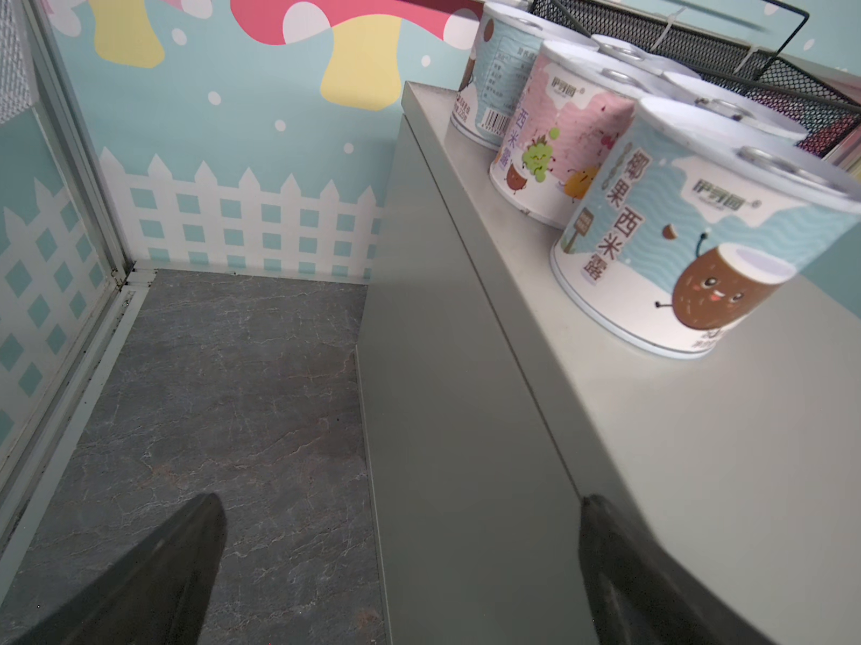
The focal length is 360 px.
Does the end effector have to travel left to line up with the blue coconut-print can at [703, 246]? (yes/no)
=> no
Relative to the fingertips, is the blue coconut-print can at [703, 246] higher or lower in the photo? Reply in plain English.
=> In the photo, the blue coconut-print can at [703, 246] appears higher than the fingertips.
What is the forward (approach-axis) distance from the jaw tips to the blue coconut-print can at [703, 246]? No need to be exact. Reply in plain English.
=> To be level with the blue coconut-print can at [703, 246], the gripper must still advance 5 centimeters.
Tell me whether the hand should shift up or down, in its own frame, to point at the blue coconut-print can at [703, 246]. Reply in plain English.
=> In gripper coordinates, the vertical direction toward the blue coconut-print can at [703, 246] is up.
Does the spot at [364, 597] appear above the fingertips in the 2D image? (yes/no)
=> No.
